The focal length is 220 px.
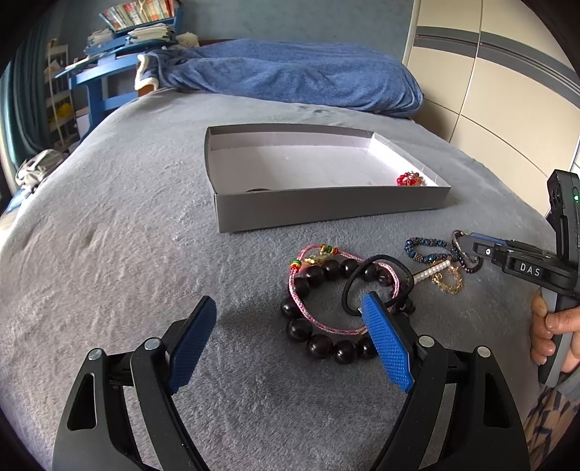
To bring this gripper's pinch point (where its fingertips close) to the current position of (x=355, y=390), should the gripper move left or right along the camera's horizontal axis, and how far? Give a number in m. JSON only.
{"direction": "right", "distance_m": 0.035}

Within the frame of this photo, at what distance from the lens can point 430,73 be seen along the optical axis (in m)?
1.159

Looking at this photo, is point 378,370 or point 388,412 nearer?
point 388,412

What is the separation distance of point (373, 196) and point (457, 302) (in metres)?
0.123

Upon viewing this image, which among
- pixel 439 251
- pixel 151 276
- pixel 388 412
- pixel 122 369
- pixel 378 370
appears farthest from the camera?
pixel 439 251

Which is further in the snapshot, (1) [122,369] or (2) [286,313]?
(2) [286,313]

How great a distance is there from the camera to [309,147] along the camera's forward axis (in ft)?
1.080

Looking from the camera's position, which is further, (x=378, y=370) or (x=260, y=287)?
(x=260, y=287)

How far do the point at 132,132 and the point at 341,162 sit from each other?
1.359 ft

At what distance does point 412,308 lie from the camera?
0.132m

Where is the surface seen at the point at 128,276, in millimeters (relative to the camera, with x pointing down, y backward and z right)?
(26, -126, -114)

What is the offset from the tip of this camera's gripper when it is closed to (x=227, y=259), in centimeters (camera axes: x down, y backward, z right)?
(-2.1, -2.3, -4.5)

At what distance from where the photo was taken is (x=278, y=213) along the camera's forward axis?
172mm

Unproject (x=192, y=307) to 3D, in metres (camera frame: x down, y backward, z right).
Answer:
(0.040, -0.121, -0.059)

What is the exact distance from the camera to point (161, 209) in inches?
7.25

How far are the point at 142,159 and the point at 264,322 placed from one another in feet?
0.939

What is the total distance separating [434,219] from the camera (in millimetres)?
237

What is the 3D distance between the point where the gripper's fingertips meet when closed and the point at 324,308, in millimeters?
24

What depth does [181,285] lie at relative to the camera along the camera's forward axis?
0.431 feet

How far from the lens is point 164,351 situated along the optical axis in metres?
0.065

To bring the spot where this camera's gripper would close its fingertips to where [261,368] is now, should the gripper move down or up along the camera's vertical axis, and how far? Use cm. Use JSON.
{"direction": "down", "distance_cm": 3.2}

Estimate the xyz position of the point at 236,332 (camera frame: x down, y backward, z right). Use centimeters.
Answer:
(5.2, -11.5, -3.0)

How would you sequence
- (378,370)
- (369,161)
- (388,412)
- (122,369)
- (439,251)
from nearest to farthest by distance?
(122,369), (388,412), (378,370), (439,251), (369,161)

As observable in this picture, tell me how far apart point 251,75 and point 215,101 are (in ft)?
1.044

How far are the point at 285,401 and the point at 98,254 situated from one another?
173 millimetres

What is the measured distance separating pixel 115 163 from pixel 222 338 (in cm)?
30.0

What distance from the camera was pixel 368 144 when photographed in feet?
1.210
